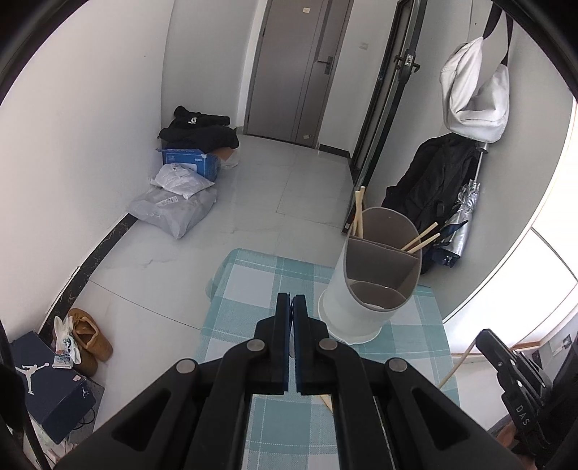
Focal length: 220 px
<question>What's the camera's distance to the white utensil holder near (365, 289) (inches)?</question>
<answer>The depth is 10in.</answer>
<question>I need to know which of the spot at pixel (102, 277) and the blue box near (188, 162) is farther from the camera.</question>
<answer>The blue box near (188, 162) is the farther one.</answer>
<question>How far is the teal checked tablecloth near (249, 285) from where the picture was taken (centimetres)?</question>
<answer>The teal checked tablecloth near (249, 285) sits about 37cm away.</answer>
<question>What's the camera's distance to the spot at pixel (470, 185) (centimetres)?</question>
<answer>About 40cm.</answer>
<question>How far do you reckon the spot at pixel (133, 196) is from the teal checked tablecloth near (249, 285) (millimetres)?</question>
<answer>They're about 992mm apart.</answer>
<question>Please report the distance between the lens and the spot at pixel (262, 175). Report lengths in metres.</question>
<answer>It's about 1.61m away.</answer>
